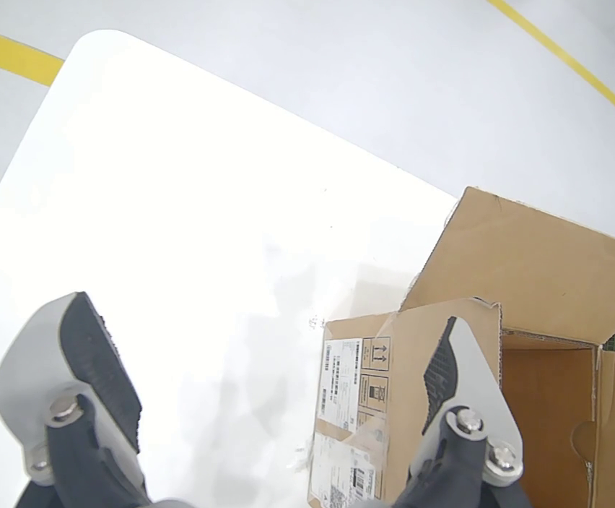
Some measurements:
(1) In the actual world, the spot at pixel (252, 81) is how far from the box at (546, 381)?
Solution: 47.9 in
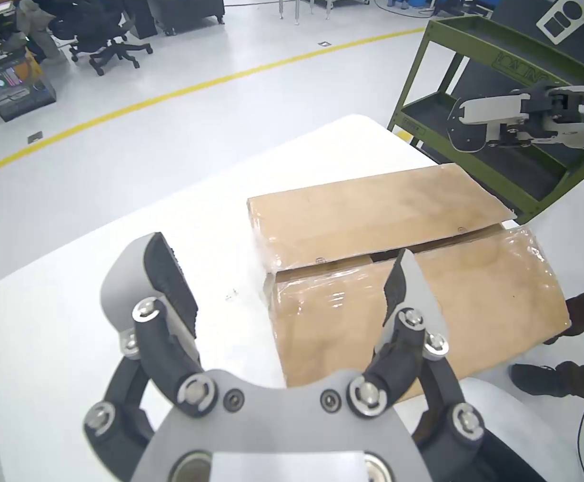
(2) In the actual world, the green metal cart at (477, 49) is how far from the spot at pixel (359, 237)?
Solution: 34.1 in
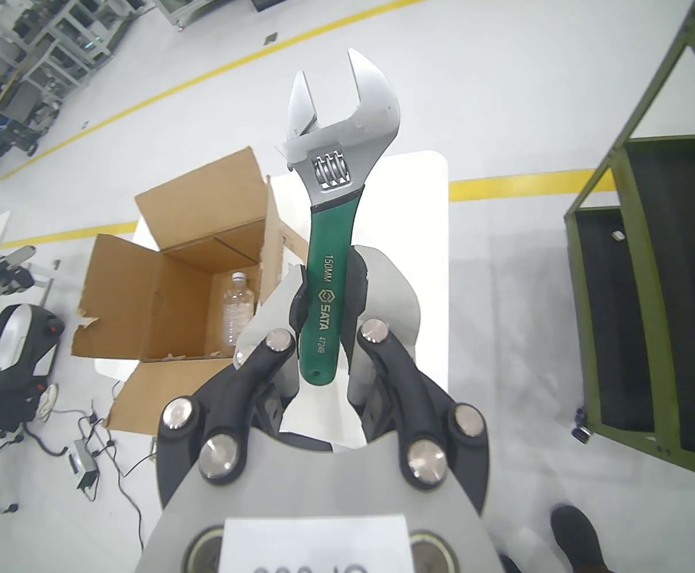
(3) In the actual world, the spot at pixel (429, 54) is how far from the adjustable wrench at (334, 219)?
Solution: 74.9 in
